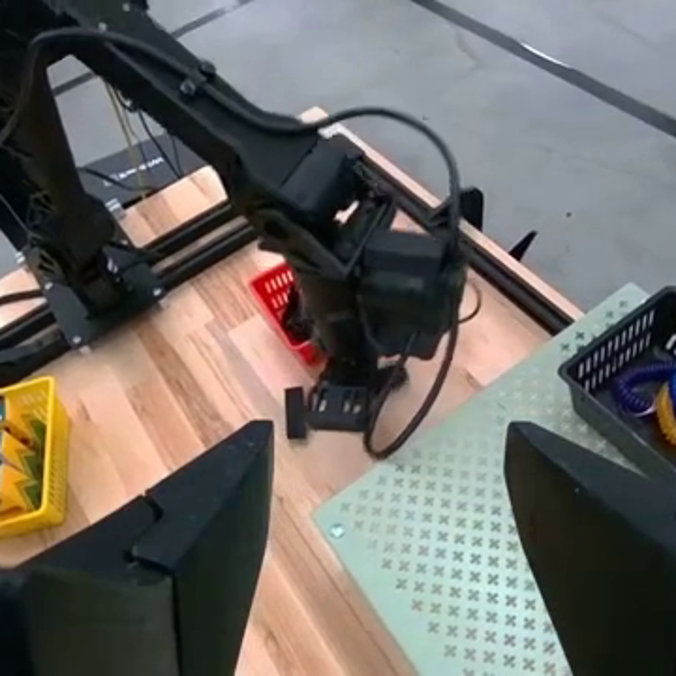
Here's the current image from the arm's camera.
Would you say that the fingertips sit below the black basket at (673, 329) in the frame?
Yes.
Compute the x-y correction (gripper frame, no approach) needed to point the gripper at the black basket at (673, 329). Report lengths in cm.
23.3 cm right, then 8.9 cm down.
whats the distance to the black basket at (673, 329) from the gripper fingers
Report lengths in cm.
40.3 cm.
